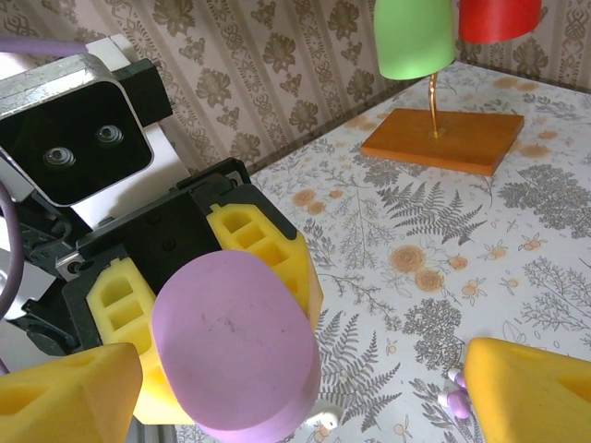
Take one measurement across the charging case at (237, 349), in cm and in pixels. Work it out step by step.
True size ≈ 3.9 cm
Edge pixels: (169, 383), (306, 315)
Apparent size = sqrt((306 - 169)^2 + (383 - 315)^2) = 153 px
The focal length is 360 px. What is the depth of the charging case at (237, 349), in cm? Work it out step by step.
Distance from the camera = focal length * true size / apparent size = 360 * 3.9 / 153 = 9.2 cm
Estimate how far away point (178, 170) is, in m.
0.175
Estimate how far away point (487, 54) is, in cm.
68.7
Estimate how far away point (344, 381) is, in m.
0.357
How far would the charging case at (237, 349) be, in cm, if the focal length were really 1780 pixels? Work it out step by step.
Distance from the camera = focal length * true size / apparent size = 1780 * 3.9 / 153 = 45.4 cm
